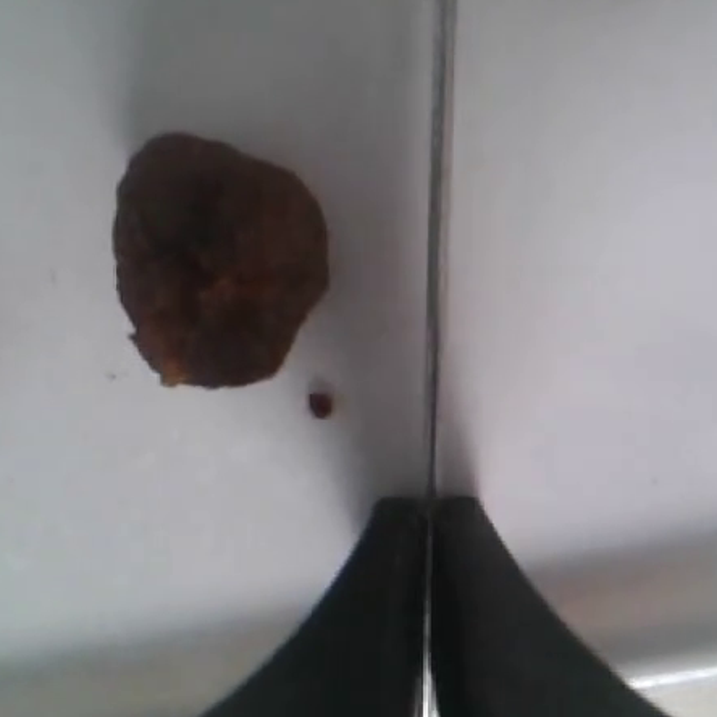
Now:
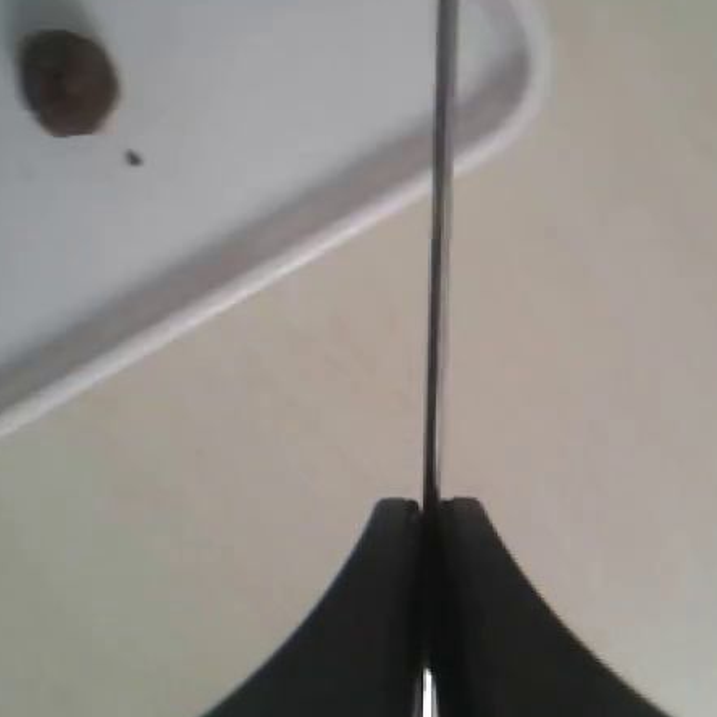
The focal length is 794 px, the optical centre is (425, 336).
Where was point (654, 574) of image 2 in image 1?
out of view
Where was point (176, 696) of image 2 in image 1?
out of view
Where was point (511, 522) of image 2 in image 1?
out of view
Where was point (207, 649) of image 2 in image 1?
out of view
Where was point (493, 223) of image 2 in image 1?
out of view
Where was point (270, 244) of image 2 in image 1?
hidden
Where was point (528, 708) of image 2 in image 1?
on the gripper
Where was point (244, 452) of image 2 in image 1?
out of view
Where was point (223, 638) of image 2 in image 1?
out of view
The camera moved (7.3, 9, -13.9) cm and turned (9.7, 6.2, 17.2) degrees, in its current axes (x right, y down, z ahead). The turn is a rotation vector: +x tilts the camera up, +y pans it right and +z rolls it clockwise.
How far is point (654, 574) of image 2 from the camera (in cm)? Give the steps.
Same point in image 1: out of view, so can't triangulate
Depth by eye ≈ 28.4 cm
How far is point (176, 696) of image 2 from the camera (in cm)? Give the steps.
Same point in image 1: out of view, so can't triangulate
Depth by eye ≈ 27.4 cm
